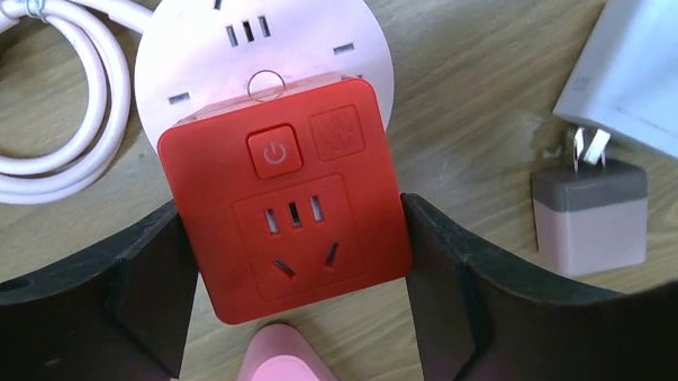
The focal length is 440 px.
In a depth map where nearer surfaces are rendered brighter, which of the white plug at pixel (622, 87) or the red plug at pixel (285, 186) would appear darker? The white plug
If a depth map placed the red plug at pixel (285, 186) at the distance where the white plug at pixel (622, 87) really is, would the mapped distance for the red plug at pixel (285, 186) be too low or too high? Too high
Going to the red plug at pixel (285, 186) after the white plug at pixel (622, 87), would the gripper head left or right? Left
